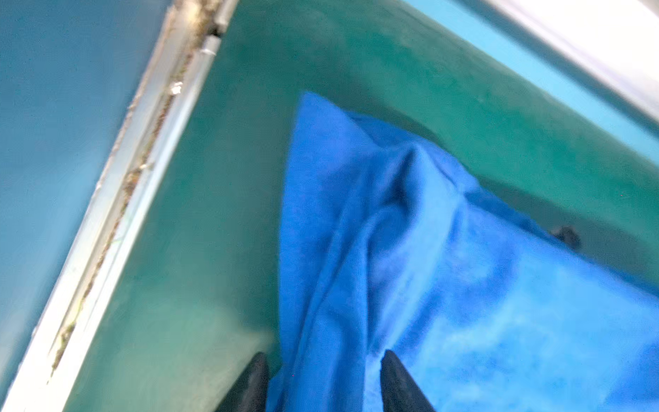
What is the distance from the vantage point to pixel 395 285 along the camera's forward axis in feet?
0.339

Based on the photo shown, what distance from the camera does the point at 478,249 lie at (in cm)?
11.4

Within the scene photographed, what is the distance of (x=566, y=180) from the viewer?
5.77 inches

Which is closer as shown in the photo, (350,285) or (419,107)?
(350,285)

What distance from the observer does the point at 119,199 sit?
0.120 meters

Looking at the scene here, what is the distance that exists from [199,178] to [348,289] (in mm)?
92

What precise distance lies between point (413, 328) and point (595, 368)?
111 mm

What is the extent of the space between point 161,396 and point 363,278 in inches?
4.60

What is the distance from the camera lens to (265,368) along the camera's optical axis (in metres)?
0.083

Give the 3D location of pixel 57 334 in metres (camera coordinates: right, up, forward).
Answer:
(-0.132, -0.058, 0.111)

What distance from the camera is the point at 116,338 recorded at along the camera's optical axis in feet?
0.373

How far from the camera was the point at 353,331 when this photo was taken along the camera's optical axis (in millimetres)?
96

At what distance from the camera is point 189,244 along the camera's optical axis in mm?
121

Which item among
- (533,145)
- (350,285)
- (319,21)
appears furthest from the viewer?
(533,145)

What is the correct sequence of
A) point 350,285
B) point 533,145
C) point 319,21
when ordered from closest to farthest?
point 350,285, point 319,21, point 533,145

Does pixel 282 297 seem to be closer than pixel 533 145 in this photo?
Yes

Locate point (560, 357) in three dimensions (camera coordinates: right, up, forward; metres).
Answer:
(0.122, -0.075, 0.125)

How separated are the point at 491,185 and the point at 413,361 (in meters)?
0.098

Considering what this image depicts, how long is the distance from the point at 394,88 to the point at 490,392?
0.152 m

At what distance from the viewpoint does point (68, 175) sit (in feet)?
0.365

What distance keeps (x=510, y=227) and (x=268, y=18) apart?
157 millimetres

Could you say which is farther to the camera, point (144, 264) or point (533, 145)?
point (533, 145)

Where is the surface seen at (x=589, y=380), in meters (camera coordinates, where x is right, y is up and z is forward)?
(0.142, -0.089, 0.129)
